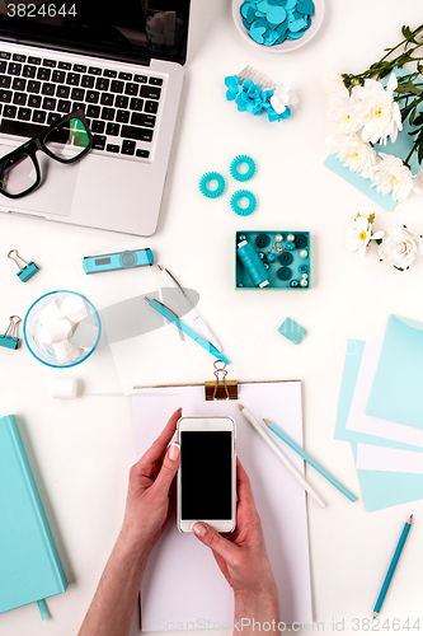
From the white pen near (282,457) to the blue cup near (37,324) it is 33.9 cm.
The real-world distance between the teal pen near (393,566) and the clipboard near (273,495) is approximately 16.7 cm.
The actual length of the white pen near (282,457) is close to 16.2 cm.
The clipboard near (273,495) is approximately 21.5 cm in width.
